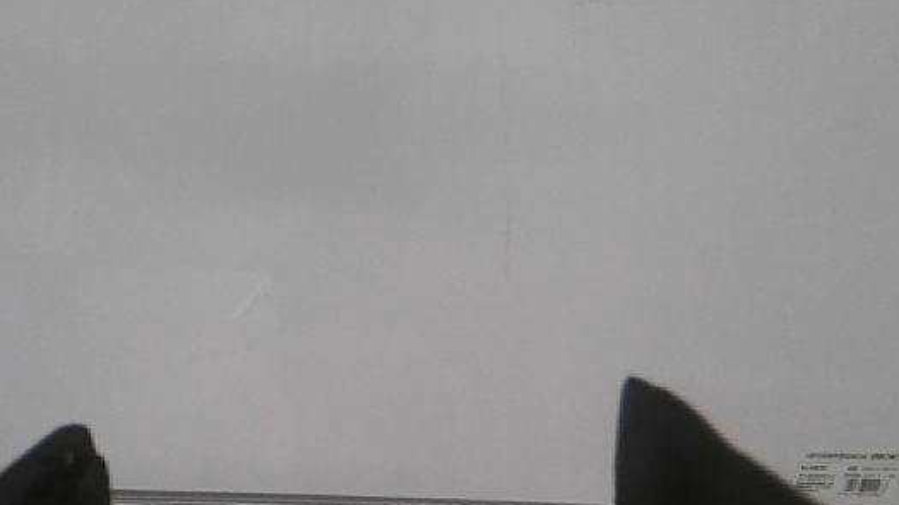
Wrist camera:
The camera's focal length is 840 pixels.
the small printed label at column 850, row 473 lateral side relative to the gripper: Right.
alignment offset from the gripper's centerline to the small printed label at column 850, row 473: 0.241m to the right, 0.180m down.
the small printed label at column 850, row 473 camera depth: 0.420m.
